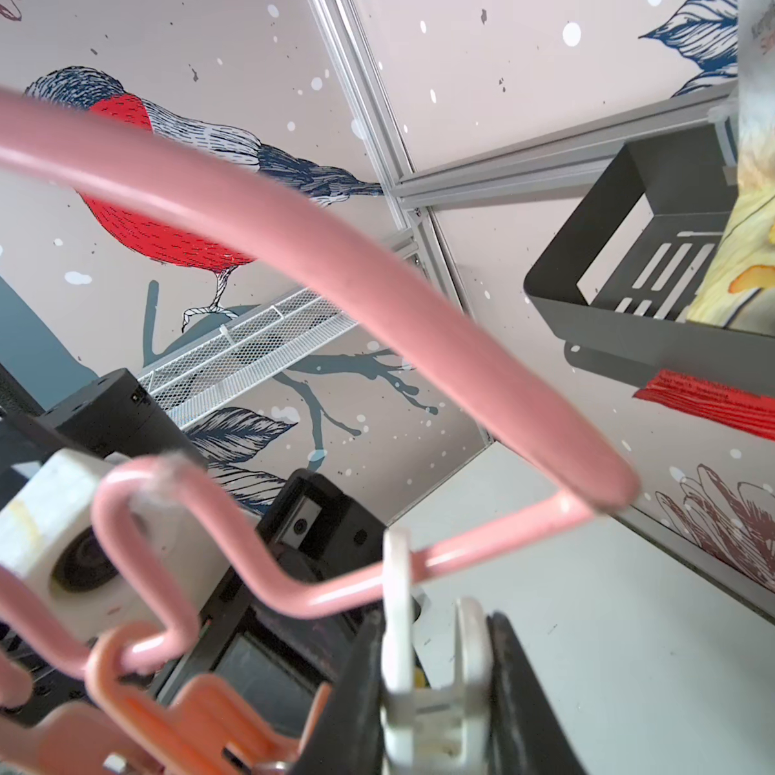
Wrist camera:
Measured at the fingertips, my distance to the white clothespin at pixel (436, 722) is 21 mm.
